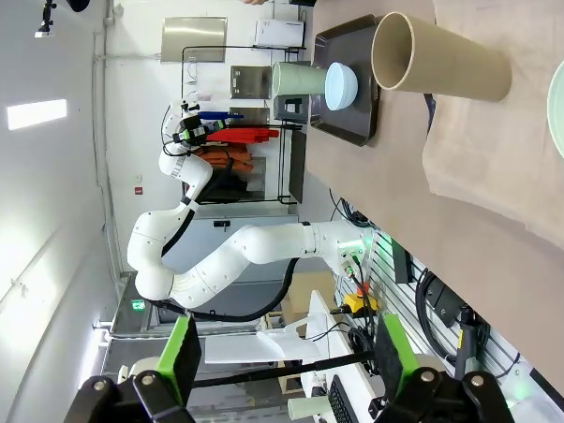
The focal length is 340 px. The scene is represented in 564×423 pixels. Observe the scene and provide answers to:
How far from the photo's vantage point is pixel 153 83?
4.254 meters

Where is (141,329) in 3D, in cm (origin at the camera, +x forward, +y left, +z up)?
(388.8, 178.2, -149.1)

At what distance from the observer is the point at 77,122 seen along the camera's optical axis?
3371 mm

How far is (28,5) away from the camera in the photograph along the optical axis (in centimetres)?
191.2

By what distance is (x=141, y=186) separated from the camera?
15.279ft

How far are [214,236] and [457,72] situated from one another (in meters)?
4.386

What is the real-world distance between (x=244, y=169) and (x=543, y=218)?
453.6 centimetres

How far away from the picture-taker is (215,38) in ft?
13.826

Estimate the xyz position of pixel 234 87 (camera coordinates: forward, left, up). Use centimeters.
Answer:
(447.1, 65.1, 172.1)

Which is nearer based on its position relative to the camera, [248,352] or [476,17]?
[476,17]

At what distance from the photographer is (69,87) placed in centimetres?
308.2

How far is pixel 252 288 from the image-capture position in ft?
15.697

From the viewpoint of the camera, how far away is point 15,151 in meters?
2.004

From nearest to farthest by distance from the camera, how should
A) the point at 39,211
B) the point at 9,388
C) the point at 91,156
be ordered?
1. the point at 9,388
2. the point at 39,211
3. the point at 91,156

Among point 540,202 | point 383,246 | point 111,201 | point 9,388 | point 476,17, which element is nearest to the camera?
point 540,202

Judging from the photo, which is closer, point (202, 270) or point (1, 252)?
point (202, 270)

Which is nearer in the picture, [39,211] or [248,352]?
[248,352]

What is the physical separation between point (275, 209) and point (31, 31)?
3800 millimetres

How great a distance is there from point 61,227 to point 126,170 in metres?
1.873

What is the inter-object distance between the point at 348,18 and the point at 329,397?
1.257 metres

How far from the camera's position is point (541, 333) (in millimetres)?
291

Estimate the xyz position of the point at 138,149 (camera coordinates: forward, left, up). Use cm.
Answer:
(449.6, 204.0, 89.9)

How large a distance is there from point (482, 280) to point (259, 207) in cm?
448.3
